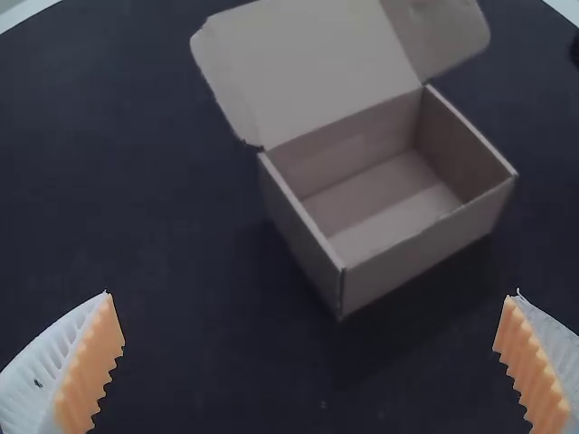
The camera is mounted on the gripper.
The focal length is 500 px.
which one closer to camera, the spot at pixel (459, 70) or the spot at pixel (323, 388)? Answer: The spot at pixel (323, 388).
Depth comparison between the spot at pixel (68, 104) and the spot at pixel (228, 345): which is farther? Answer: The spot at pixel (68, 104).
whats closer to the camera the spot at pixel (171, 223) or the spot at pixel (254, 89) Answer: The spot at pixel (254, 89).
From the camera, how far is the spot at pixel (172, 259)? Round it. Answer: Around 45 cm.
